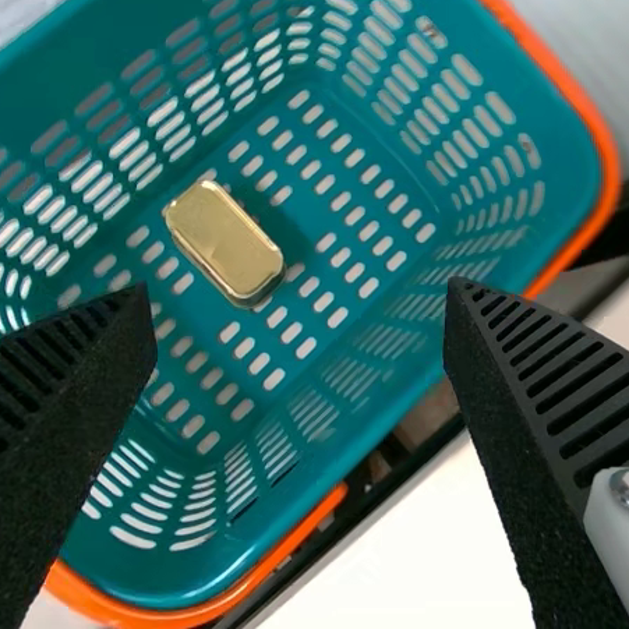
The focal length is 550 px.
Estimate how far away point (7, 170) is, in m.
0.316
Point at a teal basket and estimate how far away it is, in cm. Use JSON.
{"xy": [378, 116], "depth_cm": 47.2}
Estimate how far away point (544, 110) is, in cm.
32.5
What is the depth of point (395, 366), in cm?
29.5
